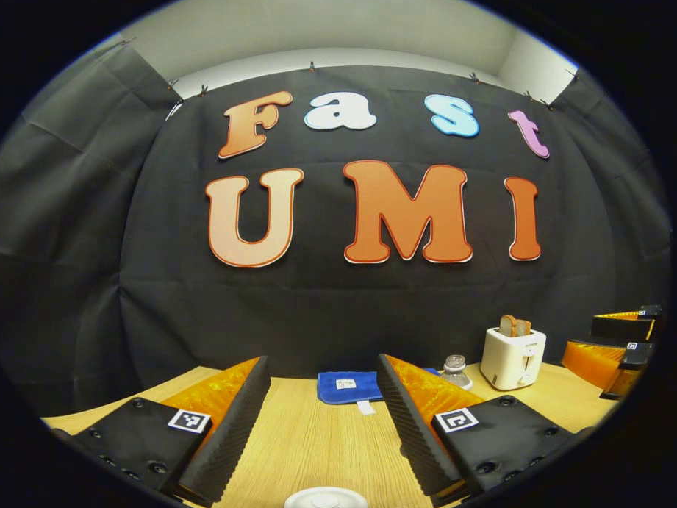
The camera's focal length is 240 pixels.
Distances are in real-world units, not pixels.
Between pixel (345,156) and pixel (431,426), the distance is 29 in.
Of pixel (460,404) and pixel (345,156), the camera is farther from pixel (345,156).
The distance from the camera to pixel (264,218) comes out to 26 in.
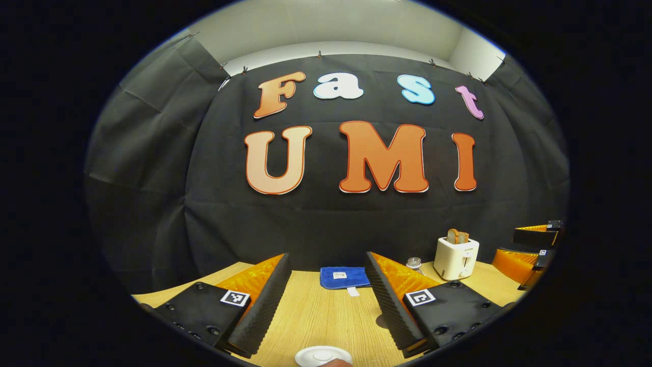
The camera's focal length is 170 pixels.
Between pixel (399,100) and pixel (302,96), the distance is 18 in.
The distance from the camera to pixel (302,96) comes out to 26 in.
